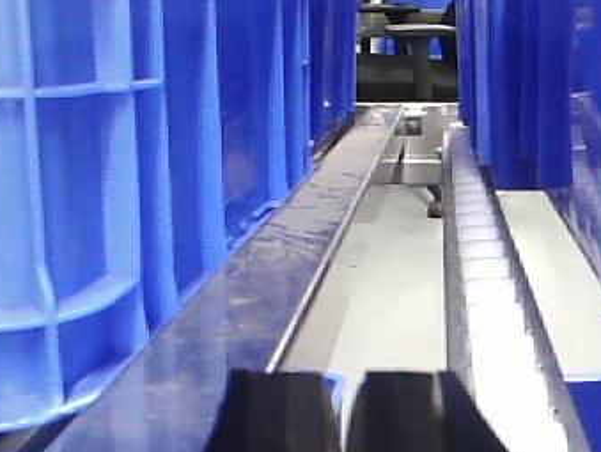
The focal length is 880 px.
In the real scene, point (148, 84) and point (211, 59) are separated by 7.9cm, point to point.
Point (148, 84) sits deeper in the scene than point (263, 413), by 16.1cm.
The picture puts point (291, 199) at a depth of 46.2cm.
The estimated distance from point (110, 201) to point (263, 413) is 16.7cm.
